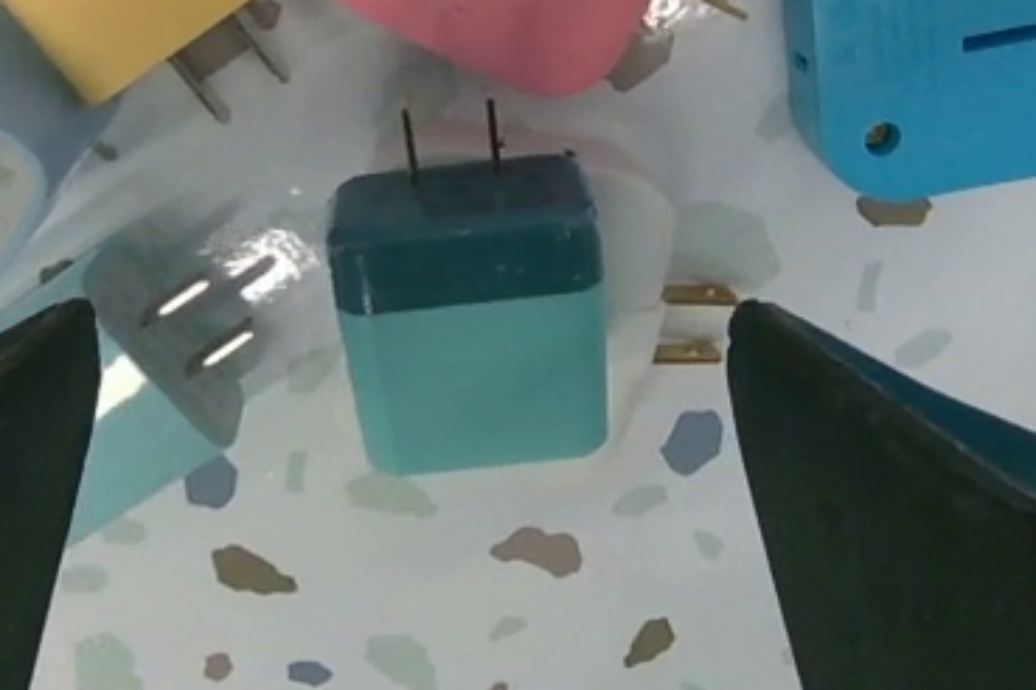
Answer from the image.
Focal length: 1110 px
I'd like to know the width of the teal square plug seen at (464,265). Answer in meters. ~0.039 m.
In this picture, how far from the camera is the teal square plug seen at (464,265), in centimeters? ~16.3 cm.
